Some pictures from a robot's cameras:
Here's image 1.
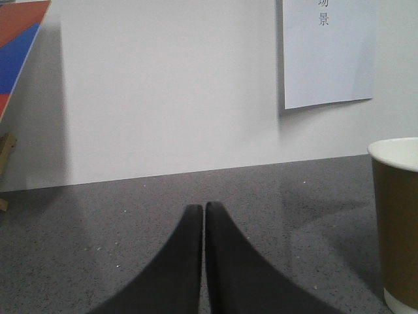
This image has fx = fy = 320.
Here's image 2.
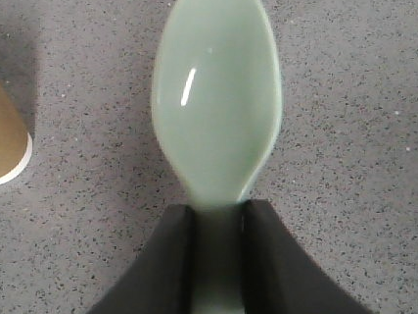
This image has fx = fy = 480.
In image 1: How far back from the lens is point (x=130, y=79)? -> 62.2 cm.
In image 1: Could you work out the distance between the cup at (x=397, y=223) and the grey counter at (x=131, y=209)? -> 37.0 cm.
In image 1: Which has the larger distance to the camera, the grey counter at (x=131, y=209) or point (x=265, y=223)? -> The grey counter at (x=131, y=209).
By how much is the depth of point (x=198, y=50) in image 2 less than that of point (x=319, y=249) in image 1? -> 21.8 cm.
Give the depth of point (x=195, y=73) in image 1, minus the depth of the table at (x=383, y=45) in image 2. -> 18.7 cm.
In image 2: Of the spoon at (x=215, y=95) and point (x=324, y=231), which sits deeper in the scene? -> Point (x=324, y=231).
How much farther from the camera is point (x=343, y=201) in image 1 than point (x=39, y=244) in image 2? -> 7.3 cm.
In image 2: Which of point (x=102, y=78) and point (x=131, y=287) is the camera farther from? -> Point (x=102, y=78).
